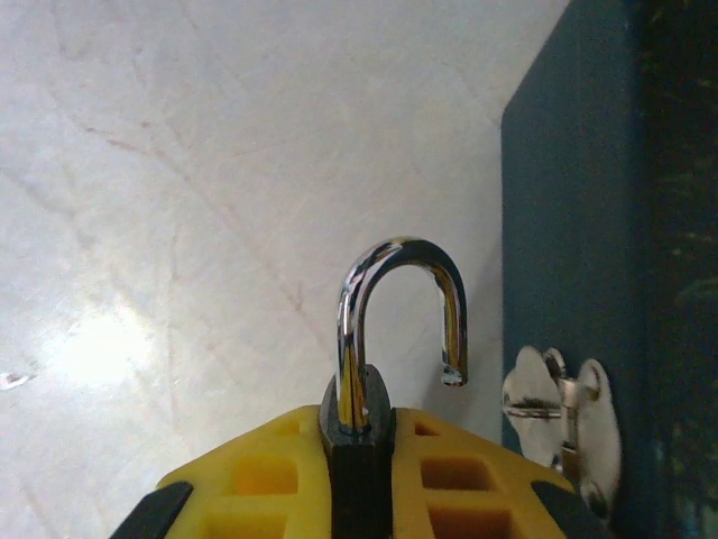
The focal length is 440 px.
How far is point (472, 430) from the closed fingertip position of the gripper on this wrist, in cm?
4.6

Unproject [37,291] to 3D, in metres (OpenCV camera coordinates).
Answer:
(-0.099, 0.006, 0.137)

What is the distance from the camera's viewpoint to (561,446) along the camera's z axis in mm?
76

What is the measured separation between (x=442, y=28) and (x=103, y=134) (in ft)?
0.36

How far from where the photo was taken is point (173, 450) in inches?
5.12

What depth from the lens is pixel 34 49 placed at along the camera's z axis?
144 mm

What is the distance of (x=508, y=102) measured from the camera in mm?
126

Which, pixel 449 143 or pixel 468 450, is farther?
pixel 449 143

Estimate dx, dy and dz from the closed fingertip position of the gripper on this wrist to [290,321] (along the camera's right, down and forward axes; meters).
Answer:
(-0.020, -0.020, 0.038)

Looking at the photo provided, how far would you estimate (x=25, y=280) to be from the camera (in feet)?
0.45

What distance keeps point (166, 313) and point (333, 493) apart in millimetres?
87

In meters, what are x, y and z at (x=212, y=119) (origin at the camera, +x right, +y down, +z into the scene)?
(-0.044, -0.047, 0.137)

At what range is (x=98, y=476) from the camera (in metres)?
0.13

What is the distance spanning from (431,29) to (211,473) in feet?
0.43

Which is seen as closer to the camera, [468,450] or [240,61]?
[468,450]

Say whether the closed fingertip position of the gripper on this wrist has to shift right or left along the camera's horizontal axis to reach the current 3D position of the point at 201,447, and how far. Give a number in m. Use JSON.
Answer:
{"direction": "left", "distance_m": 0.047}

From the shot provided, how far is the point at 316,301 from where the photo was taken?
130 mm

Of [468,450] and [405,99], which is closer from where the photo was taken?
[468,450]

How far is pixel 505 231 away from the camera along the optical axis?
0.12 m

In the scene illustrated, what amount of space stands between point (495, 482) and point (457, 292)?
0.04 m

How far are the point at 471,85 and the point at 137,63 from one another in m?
0.11

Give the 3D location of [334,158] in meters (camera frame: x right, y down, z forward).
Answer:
(-0.006, -0.034, 0.133)

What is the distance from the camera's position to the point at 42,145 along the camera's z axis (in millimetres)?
141

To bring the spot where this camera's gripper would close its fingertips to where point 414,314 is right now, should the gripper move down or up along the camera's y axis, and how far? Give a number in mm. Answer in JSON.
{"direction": "up", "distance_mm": 22}

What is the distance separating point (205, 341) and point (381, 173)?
2.87 inches
